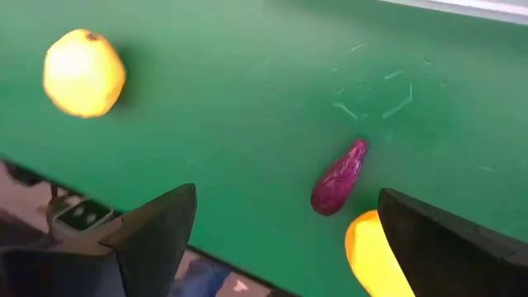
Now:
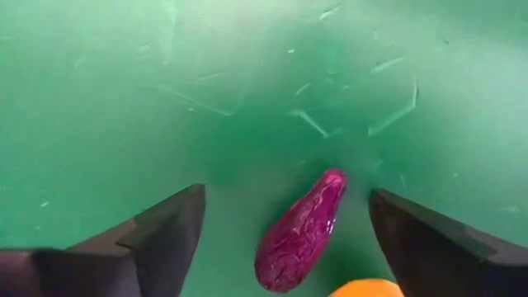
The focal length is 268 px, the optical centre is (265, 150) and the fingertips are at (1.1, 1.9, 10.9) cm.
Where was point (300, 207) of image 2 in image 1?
[339, 161]
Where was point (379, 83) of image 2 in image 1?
[389, 85]
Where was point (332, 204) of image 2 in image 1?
[359, 159]
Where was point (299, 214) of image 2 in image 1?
[338, 165]
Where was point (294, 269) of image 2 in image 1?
[335, 199]
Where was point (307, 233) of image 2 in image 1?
[343, 175]
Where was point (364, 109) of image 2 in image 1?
[379, 101]
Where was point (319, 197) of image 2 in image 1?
[351, 154]
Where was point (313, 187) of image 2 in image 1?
[347, 149]
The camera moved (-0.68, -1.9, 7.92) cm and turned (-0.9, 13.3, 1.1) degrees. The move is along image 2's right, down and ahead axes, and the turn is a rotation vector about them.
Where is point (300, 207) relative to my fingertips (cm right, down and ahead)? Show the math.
Match in image 1: (339, 161)
Lens distortion: small
With the camera's turn undone = (339, 161) rotated by (0.9, -13.3, -1.1) degrees = (275, 156)
Parallax in y = 156 − 207 = -51 px
Pixels from centre = 156 − 150 = 6 px
Depth = (focal length × move down − pixels from centre × move ahead) / parallax = (268 × (-1.9) − 6 × 7.92) / (-51) = (-509.2 − 47.52) / (-51) = -556.72 / (-51) = 10.9 cm
Right of the camera = (x − centre x) × depth / focal length = (300 − 265) × 10.9 / 268 = 1.4 cm
Down from the camera = (y − centre y) × depth / focal length = (207 − 150) × 10.9 / 268 = 2.3 cm
Offset = (right, down, depth) − fingertips = (1.4, 2.3, 10.9) − (1.1, 1.9, 10.9) = (0.3, 0.4, 0.0) cm
Between the fingers? yes
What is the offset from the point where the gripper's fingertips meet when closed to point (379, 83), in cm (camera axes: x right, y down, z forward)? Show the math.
Match in image 1: (389, 85)
Lens distortion: small
With the camera's turn undone = (389, 85) rotated by (0.9, -13.3, -1.1) degrees = (319, 84)
Parallax in x = 319 − 379 = -60 px
Pixels from centre = 319 − 265 = 54 px
Depth = (focal length × move right − pixels from centre × move ahead) / parallax = (268 × (-0.68) − 54 × 7.92) / (-60) = (-182.24 − 427.68) / (-60) = -609.92 / (-60) = 10.2 cm
Right of the camera = (x − centre x) × depth / focal length = (379 − 265) × 10.2 / 268 = 4.3 cm
Down from the camera = (y − centre y) × depth / focal length = (83 − 150) × 10.2 / 268 = -2.5 cm
Offset = (right, down, depth) − fingertips = (4.3, -2.5, 10.2) − (1.1, 1.9, 10.9) = (3.2, -4.4, -0.7) cm
Between the fingers? no
